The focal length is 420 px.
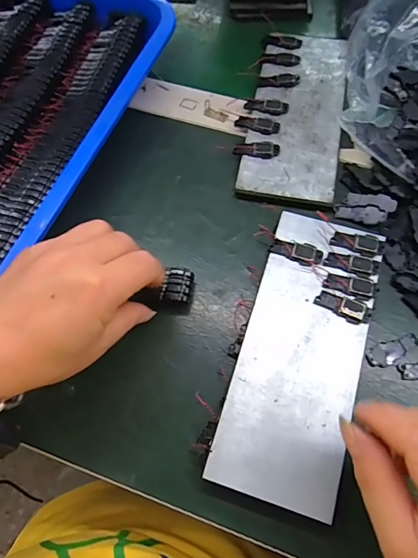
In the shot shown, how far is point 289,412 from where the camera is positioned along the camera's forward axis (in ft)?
0.879

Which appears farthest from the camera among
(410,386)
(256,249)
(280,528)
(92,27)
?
(92,27)

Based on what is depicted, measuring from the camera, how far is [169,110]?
1.265ft

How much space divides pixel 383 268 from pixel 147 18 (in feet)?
1.012

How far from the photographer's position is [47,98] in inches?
14.45

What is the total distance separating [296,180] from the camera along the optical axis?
0.348m

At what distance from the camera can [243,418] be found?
26.7 centimetres

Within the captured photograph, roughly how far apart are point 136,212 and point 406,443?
10.17 inches

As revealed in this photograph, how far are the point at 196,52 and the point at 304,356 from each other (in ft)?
1.071

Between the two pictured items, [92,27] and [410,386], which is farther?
[92,27]

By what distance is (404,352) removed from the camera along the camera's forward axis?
0.296m

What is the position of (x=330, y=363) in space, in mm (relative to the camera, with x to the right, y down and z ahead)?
(82, 56, 280)

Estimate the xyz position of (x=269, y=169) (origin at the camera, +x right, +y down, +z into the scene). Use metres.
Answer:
(0.051, -0.092, 0.352)

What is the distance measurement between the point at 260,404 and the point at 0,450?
167mm

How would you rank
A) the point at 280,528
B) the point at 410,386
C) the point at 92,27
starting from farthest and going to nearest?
the point at 92,27 → the point at 410,386 → the point at 280,528

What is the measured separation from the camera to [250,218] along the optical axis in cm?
34.1

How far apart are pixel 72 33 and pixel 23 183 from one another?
17.2cm

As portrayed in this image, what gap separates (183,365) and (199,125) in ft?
0.714

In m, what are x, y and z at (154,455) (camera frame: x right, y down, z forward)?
(-0.036, 0.117, 0.276)

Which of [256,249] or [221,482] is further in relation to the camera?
[256,249]

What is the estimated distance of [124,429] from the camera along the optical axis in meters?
0.282

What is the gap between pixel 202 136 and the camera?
37.3cm

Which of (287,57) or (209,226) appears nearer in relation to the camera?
(209,226)
